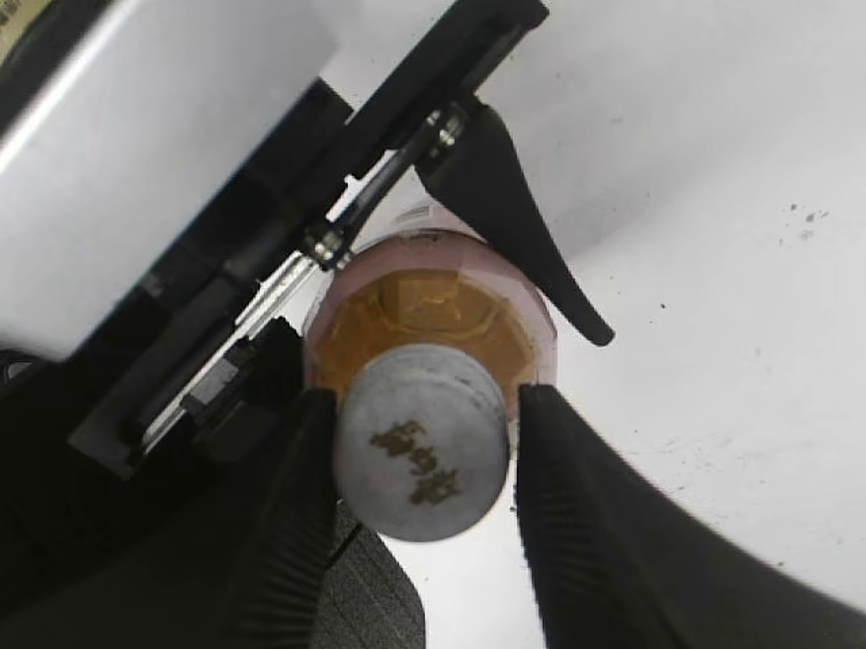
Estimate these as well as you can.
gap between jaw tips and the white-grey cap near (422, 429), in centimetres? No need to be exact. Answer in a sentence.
The distance separating the white-grey cap near (422, 429) from the fingertips is 2 centimetres.
